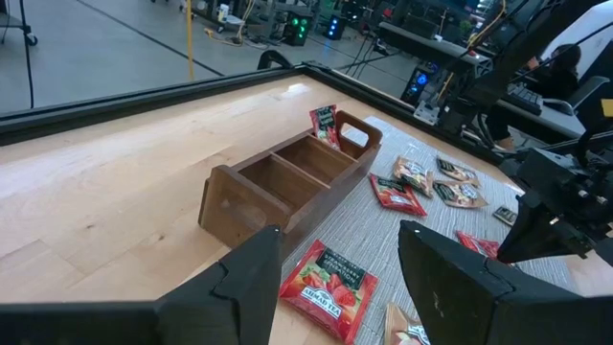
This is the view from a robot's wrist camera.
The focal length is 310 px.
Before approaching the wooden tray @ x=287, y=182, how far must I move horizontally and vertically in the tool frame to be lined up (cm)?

3.2 cm to the left and 5.4 cm down

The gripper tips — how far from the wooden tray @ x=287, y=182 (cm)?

19.5 cm

